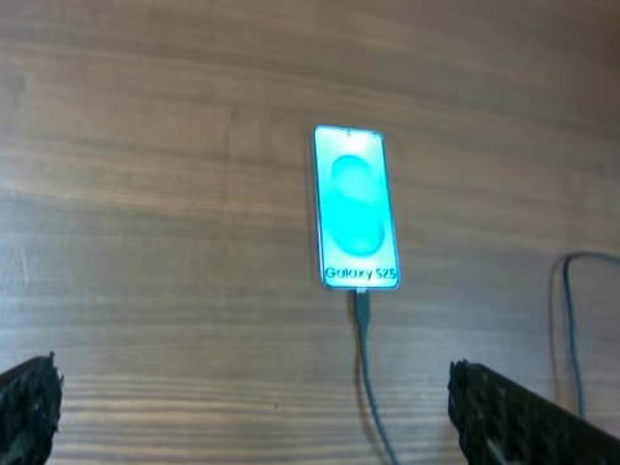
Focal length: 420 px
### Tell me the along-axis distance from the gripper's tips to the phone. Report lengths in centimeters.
25.8 cm

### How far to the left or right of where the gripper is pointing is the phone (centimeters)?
8.0 cm right

